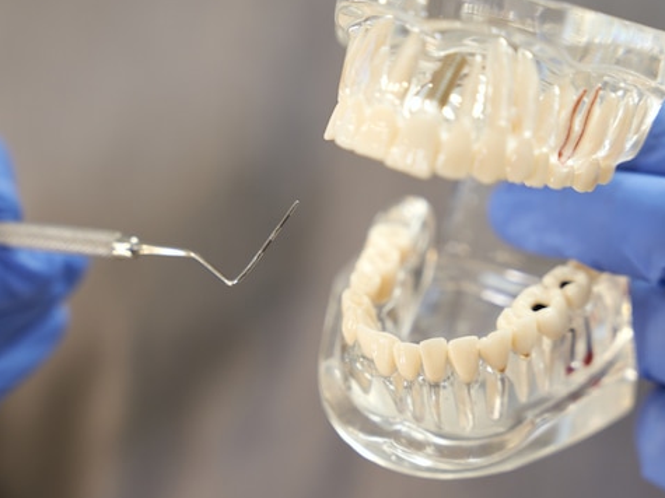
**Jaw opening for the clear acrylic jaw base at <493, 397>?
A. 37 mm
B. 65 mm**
B. 65 mm

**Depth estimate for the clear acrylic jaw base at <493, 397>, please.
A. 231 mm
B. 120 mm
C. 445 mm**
A. 231 mm

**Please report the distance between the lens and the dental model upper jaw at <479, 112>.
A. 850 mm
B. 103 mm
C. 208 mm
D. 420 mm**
C. 208 mm

